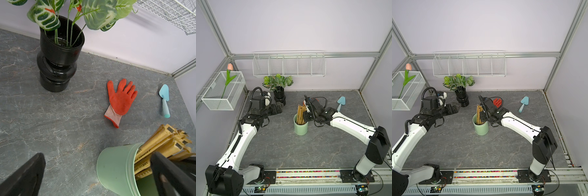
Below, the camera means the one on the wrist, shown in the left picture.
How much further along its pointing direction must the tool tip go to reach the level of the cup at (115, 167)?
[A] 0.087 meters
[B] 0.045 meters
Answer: [A] 0.087 meters
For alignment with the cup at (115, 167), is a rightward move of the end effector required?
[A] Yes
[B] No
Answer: [A] Yes
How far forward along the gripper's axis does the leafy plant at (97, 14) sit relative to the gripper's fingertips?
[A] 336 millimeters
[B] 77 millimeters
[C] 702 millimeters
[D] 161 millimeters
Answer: [D] 161 millimeters
